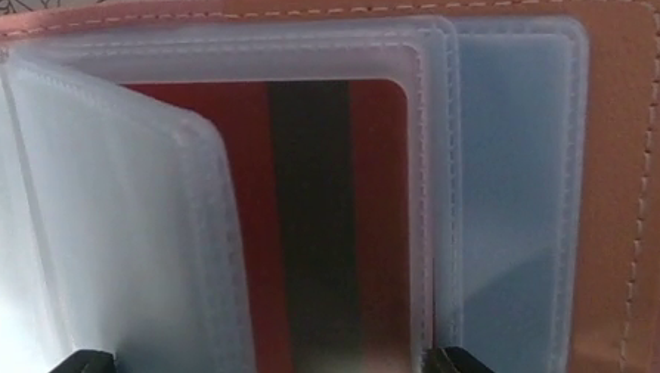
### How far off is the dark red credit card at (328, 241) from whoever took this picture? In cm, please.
approximately 8.7 centimetres

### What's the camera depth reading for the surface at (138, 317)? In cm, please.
approximately 8.7 centimetres

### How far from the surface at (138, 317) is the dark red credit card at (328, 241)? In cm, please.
approximately 2.9 centimetres

